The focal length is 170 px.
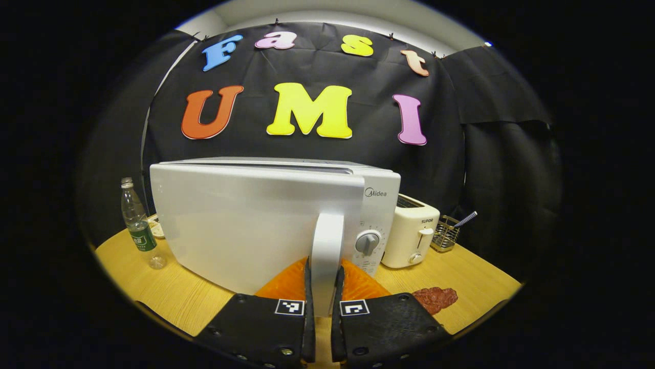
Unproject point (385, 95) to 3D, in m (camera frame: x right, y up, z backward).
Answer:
(0.280, 0.479, -0.610)

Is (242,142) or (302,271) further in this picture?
(242,142)

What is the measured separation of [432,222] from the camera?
0.262 metres

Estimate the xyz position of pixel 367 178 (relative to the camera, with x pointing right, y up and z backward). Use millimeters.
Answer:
(51, 11, -192)

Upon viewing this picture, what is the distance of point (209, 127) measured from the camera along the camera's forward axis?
1.682 feet

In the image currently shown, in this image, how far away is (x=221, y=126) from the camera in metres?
0.528

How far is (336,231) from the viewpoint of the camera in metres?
0.118

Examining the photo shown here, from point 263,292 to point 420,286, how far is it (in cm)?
30.9

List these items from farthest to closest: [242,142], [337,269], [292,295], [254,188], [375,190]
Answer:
[242,142]
[375,190]
[254,188]
[337,269]
[292,295]

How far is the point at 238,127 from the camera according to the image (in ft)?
1.802

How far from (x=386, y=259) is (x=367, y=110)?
63.3cm

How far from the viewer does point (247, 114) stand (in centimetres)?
55.1

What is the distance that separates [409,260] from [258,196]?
326mm

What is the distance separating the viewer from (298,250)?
141mm

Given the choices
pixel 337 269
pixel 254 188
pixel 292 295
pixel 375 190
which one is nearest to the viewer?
pixel 292 295

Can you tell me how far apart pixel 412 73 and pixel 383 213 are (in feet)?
3.039

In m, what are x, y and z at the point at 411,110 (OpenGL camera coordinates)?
(0.401, 0.396, -0.606)

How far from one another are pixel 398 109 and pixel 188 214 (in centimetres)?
80.1

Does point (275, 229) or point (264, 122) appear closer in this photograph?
point (275, 229)

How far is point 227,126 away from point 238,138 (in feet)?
0.271

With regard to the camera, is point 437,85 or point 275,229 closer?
point 275,229

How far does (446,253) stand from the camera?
32.3 cm

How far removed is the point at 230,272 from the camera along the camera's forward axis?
16.2 centimetres
